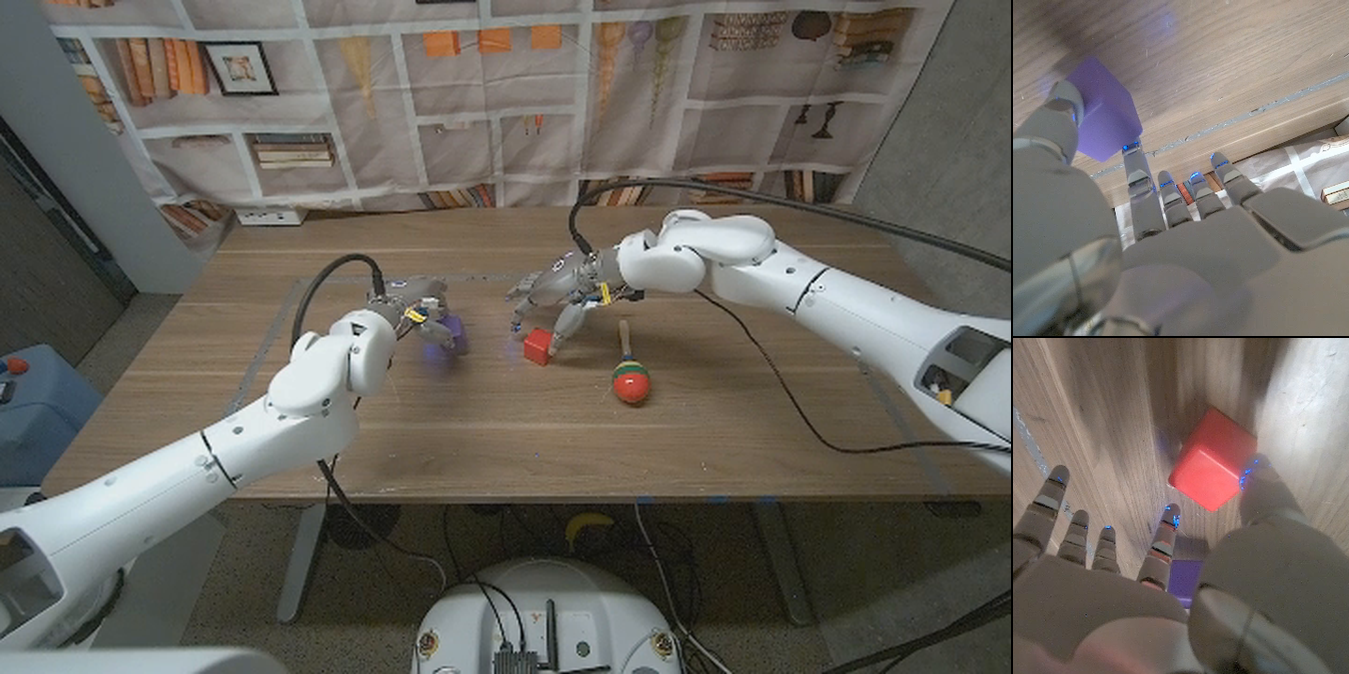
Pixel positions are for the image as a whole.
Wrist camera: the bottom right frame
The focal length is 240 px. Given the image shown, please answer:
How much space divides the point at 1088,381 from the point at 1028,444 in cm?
12.7

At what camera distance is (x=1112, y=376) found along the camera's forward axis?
17.0 cm

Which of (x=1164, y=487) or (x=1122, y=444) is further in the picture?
(x=1164, y=487)

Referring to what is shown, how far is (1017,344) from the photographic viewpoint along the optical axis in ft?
0.557

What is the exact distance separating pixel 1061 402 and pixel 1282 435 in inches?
6.93

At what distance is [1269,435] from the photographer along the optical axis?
0.173 metres

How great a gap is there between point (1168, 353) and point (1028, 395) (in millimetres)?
140

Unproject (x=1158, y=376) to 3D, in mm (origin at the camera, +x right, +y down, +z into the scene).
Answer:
(-16, -80, 162)

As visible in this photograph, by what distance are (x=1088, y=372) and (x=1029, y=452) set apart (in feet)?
0.475

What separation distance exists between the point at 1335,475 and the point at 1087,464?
0.702 feet

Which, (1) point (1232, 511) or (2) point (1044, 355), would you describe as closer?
(2) point (1044, 355)

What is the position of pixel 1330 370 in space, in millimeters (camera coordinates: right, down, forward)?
(75, -64, 140)

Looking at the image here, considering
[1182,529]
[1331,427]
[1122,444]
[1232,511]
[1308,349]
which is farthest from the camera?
[1182,529]

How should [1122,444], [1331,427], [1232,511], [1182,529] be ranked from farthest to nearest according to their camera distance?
[1182,529] > [1232,511] > [1122,444] > [1331,427]

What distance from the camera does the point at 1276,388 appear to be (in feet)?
0.497

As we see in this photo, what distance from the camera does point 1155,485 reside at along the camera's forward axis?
0.239m

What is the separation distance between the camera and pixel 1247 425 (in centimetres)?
17.2

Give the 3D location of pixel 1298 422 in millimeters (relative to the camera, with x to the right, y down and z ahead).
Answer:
(70, -47, 163)

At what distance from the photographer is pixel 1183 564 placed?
11.19 inches

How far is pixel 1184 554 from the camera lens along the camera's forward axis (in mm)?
318

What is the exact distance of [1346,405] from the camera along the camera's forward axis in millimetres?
150

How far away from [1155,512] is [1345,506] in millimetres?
165

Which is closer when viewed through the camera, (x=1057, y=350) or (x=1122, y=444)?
(x=1057, y=350)
